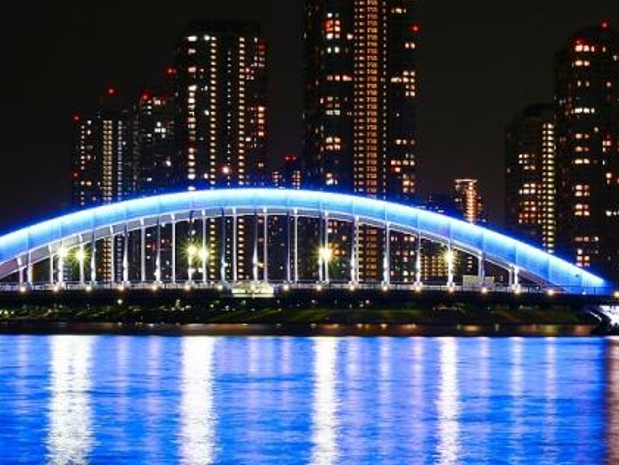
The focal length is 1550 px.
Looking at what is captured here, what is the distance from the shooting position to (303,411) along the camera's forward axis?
41757 millimetres

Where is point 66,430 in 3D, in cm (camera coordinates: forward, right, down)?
(3549, -554, 452)

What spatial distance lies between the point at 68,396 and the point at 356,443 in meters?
18.6

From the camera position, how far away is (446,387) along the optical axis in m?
54.6

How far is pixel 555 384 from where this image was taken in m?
57.3

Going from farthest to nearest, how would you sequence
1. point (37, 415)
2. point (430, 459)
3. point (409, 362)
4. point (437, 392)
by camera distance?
point (409, 362) → point (437, 392) → point (37, 415) → point (430, 459)

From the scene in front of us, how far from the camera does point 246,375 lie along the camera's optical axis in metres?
61.6

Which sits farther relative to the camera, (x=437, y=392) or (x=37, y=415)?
(x=437, y=392)

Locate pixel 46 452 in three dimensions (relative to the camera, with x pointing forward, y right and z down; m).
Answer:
(30.06, -5.09, 4.25)

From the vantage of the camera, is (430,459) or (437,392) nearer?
(430,459)

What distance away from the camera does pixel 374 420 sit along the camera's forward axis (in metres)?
38.4

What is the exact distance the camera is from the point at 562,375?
211 feet

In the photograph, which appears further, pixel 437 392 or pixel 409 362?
pixel 409 362

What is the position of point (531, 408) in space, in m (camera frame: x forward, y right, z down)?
(44.19, 6.34, 5.02)

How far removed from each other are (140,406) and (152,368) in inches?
984

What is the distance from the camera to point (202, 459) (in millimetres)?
28563

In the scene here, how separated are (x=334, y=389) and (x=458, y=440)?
19.4m

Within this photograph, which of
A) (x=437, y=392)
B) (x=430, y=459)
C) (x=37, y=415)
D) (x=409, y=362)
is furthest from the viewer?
(x=409, y=362)

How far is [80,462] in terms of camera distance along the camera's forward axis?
28059 mm

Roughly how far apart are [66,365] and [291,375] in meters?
14.4

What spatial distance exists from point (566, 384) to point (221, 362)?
71.9 feet

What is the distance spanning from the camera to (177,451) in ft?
99.1

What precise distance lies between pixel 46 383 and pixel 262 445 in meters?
26.3
